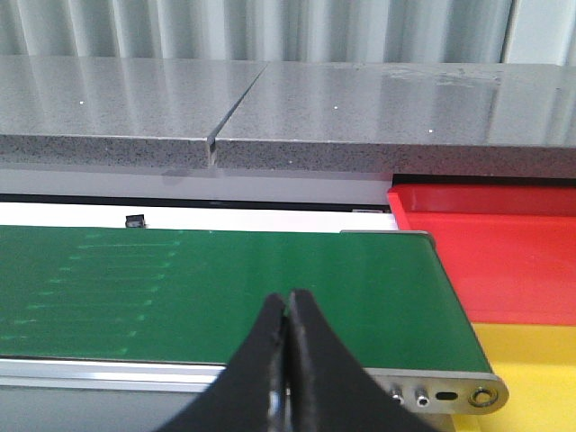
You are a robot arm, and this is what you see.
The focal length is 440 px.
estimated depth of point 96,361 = 25.1 centimeters.
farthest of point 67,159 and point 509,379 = Point 67,159.
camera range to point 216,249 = 35.3 centimeters.
